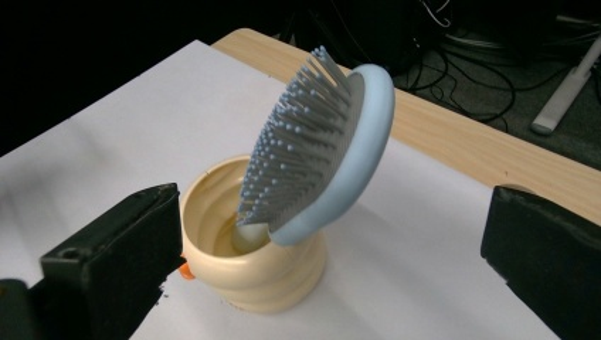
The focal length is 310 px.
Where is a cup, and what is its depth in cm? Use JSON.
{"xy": [264, 279], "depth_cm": 19.5}
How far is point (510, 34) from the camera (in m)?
1.24
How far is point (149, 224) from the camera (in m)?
0.07
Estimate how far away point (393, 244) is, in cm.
27.7
